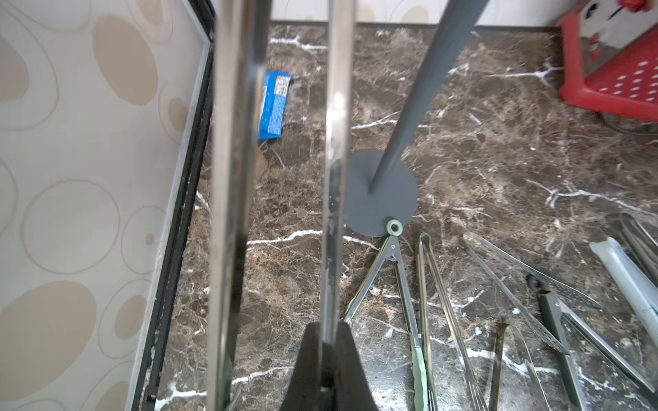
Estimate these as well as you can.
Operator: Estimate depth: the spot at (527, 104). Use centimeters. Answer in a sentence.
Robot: Measured from the camera, the spot at (527, 104) is 41.0 centimeters away.
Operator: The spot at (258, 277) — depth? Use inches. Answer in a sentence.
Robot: Relative to the camera, the spot at (258, 277) sits at a depth of 13.6 inches.
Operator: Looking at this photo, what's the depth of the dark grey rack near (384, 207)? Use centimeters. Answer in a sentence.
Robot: The dark grey rack near (384, 207) lies at roughly 36.4 centimeters from the camera.
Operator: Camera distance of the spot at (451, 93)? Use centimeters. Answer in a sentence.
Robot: The range from the camera to the spot at (451, 93) is 42.0 centimeters.
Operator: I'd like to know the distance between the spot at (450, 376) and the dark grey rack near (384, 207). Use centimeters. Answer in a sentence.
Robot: The distance from the spot at (450, 376) to the dark grey rack near (384, 207) is 23.3 centimeters.
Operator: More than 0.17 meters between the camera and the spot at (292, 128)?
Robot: Yes.
